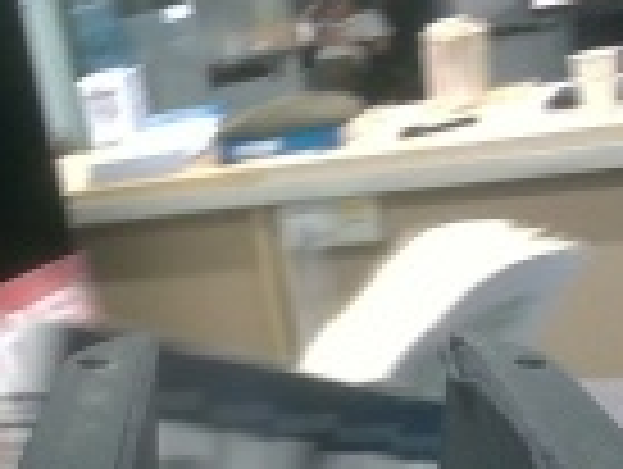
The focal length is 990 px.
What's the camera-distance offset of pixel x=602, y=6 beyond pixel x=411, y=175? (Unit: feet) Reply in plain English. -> Pixel x=602, y=6 is 0.9 ft farther back.
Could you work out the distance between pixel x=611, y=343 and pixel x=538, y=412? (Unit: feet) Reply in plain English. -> It comes to 5.3 ft.
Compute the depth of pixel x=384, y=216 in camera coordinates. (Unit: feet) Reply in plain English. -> Looks like 5.5 ft.
